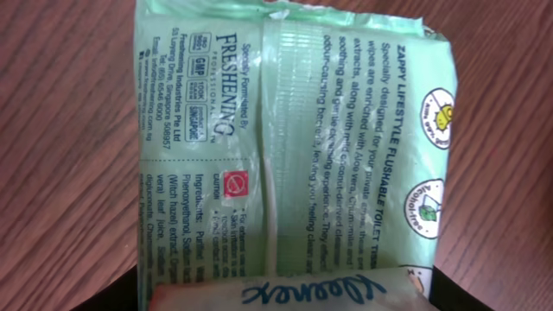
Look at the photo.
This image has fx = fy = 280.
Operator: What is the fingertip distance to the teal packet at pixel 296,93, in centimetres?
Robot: Roughly 6.1 cm.
